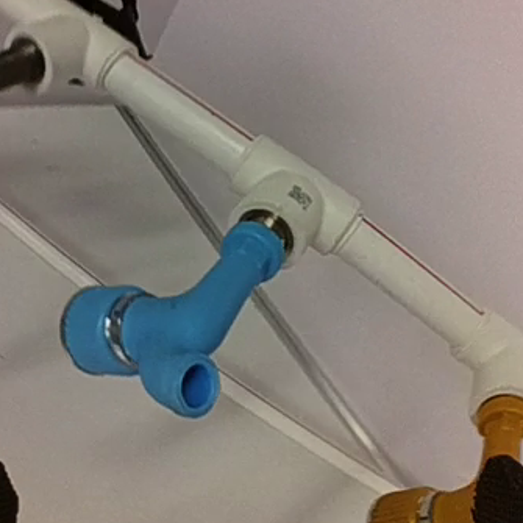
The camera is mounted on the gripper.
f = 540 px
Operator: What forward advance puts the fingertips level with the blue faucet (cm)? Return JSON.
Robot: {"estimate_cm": 9.8}
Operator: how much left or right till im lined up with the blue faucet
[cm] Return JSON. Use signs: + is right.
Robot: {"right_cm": -5.1}
